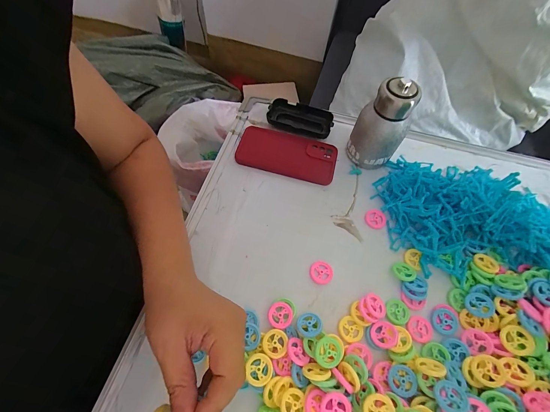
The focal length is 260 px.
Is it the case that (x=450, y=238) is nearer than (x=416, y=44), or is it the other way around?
(x=450, y=238)

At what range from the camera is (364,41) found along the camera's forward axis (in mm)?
687

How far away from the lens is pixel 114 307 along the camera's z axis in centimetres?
45.3

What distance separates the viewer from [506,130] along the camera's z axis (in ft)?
2.005

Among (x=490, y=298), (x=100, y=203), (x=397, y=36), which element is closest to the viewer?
(x=490, y=298)

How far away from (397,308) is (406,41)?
22.72 inches

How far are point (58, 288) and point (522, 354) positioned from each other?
63.6 cm

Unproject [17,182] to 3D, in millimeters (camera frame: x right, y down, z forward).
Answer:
(-404, -37, 415)

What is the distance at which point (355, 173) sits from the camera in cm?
43.3

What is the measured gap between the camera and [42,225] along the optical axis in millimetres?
431

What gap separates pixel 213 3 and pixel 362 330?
1216 millimetres

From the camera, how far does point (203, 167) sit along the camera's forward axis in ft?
1.934

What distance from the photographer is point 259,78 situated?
1.166 metres

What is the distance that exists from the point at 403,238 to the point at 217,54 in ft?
3.792

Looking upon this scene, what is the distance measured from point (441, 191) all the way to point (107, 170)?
1.430ft

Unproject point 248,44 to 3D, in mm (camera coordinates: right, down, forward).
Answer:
(-111, -670, 1094)

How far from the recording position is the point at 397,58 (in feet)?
1.912

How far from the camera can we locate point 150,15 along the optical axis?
1.112 m

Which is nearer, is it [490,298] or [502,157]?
[490,298]

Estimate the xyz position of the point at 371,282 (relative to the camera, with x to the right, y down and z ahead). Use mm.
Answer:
(128, 101, 349)

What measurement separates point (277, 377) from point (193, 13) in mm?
1351

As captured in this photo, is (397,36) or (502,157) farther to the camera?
(397,36)

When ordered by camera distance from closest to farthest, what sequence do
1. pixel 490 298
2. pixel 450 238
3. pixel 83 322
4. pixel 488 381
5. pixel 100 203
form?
1. pixel 488 381
2. pixel 490 298
3. pixel 450 238
4. pixel 83 322
5. pixel 100 203
